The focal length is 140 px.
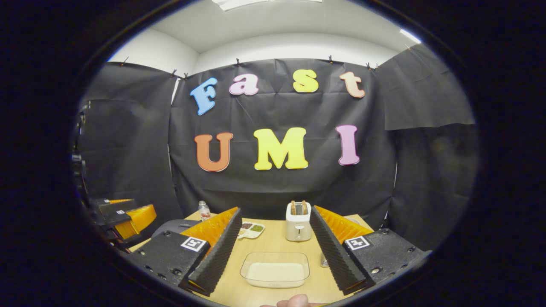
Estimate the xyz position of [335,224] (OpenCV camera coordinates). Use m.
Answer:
(0.052, 0.066, 0.096)

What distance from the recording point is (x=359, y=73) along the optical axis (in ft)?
2.95

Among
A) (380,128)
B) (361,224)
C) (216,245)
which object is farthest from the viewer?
(380,128)

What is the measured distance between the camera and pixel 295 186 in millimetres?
910

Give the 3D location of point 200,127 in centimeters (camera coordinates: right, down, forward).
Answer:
(-57.8, -25.4, 93.7)

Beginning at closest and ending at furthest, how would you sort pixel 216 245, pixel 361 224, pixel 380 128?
pixel 216 245 < pixel 361 224 < pixel 380 128

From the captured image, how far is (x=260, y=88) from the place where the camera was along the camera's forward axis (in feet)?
3.11

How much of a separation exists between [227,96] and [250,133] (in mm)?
404

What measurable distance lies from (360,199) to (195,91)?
1676 millimetres

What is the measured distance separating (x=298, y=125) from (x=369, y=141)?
0.58m

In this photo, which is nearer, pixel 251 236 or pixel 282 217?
pixel 251 236

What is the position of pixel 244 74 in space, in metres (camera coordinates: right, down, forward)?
(-0.251, -0.777, 0.943)

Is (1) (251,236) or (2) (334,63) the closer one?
(1) (251,236)

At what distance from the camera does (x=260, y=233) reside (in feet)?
2.08

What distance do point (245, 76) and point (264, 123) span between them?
50.9 centimetres

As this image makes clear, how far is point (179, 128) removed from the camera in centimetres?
89.7

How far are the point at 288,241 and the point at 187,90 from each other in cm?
146.3

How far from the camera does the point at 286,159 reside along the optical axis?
941 mm

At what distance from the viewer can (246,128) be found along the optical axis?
37.47 inches

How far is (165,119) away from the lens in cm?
77.4

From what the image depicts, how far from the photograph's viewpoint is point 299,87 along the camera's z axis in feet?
3.08

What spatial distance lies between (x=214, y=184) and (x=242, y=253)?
62.4cm
